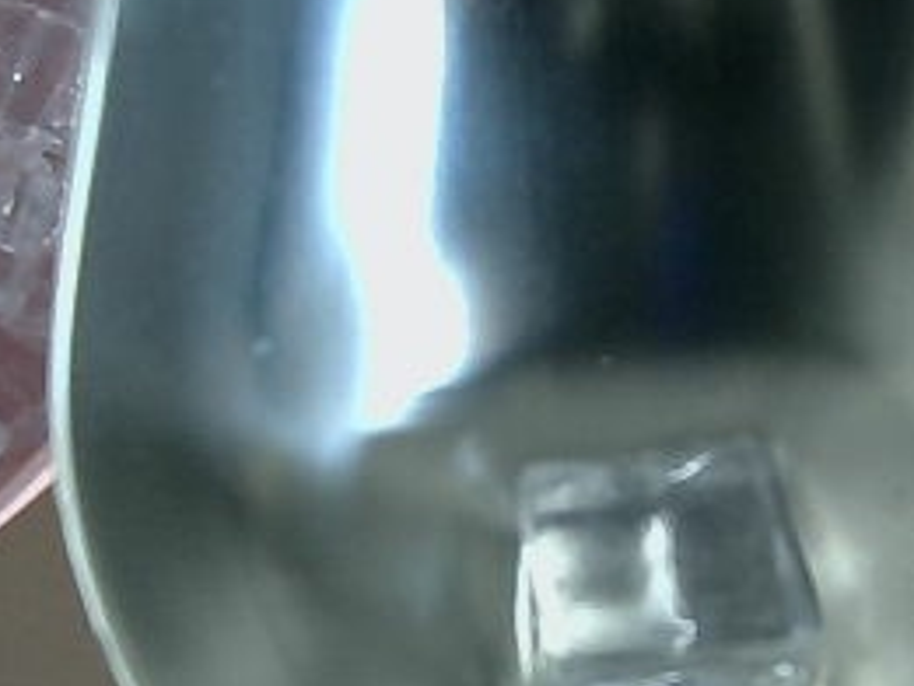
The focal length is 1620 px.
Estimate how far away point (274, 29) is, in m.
0.15
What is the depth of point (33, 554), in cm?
32.6
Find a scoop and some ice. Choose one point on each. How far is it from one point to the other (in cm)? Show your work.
Scoop: at (723, 386), depth ~ 15.3 cm
Ice: at (667, 607), depth ~ 14.3 cm
Offset in the image plane ~ 2.1 cm
Depth offset = 15.3 - 14.3 = 1.0 cm
Total distance = sqrt(offset in the image plane**2 + depth offset**2) = sqrt(2.1**2 + 1.0**2) = 2.3 cm
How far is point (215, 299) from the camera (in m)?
0.14
